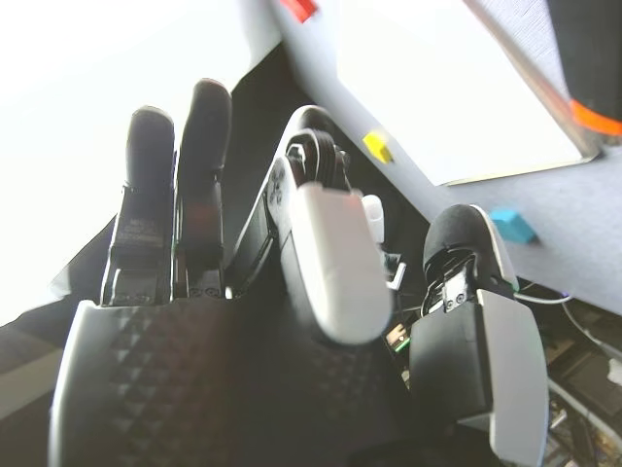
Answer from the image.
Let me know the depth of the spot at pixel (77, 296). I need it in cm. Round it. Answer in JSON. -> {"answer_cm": 63}
